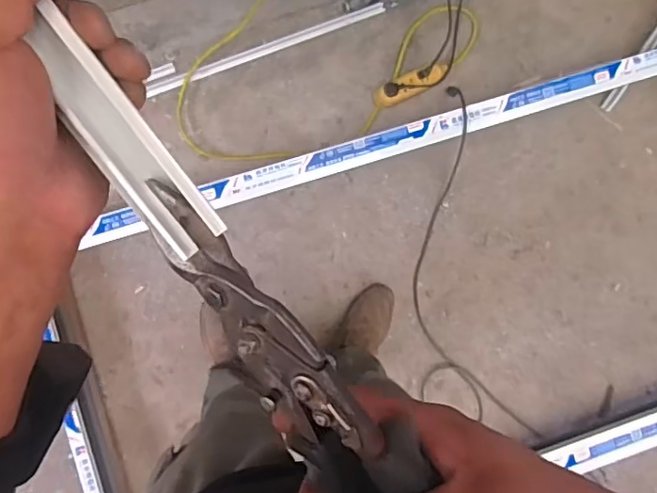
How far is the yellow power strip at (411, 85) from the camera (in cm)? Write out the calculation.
Endpoints: (374, 101), (448, 67)
True size ~ 17.5 cm
Size in pixels = sqrt((448 - 374)**2 + (101 - 67)**2) = 81 px
Focal length ~ 550 px
Distance = focal length * true size / size in pixels = 550 * 17.5 / 81 = 118.8 cm
